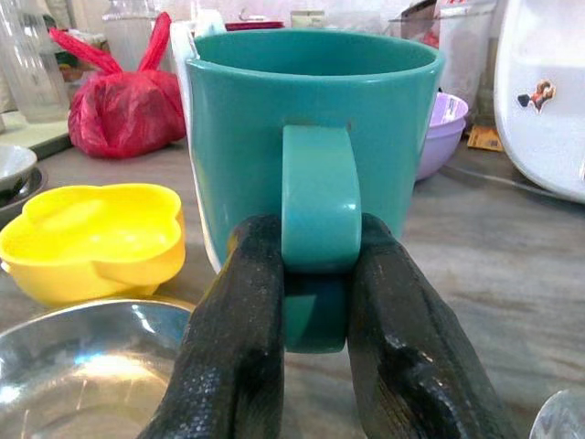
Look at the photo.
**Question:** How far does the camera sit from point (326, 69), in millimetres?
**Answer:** 169

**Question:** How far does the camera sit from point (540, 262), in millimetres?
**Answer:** 253

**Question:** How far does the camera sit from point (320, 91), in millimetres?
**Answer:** 85

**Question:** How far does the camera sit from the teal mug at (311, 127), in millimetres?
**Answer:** 90

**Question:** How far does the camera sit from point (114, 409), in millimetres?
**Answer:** 168

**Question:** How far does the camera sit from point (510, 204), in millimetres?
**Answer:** 328

